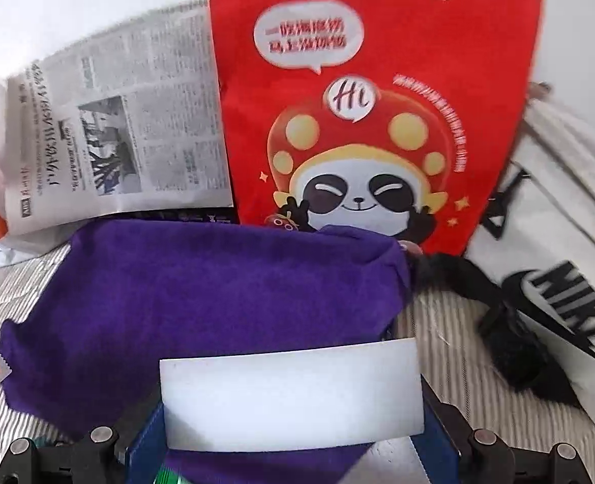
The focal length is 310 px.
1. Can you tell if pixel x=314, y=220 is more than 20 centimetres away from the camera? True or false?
true
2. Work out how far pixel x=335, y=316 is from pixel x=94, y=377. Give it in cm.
21.8 centimetres
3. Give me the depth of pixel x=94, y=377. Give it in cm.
20.9 centimetres
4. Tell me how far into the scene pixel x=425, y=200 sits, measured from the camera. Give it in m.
0.247 metres
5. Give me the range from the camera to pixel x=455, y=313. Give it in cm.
25.8 centimetres
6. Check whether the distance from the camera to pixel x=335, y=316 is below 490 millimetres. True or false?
true
